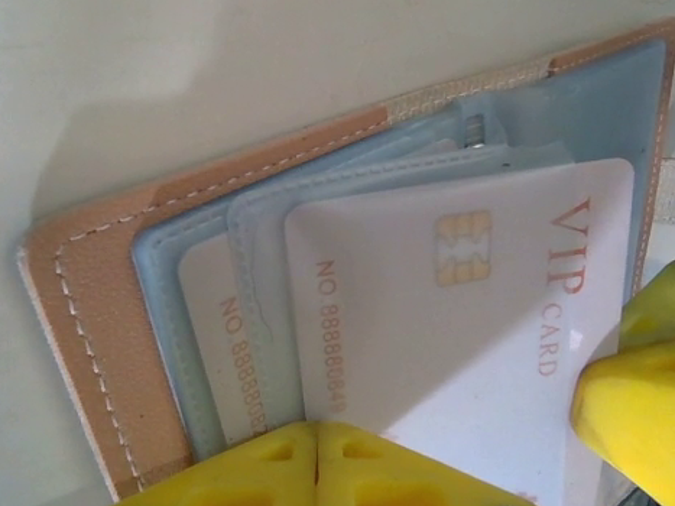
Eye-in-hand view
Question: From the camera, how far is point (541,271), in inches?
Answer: 3.7 in

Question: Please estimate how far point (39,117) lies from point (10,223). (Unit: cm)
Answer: 1.2 cm

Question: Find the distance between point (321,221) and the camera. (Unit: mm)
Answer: 77 mm

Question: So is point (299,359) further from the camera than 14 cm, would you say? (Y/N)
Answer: N

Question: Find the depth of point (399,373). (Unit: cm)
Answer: 9.1 cm

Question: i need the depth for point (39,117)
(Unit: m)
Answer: 0.060 m

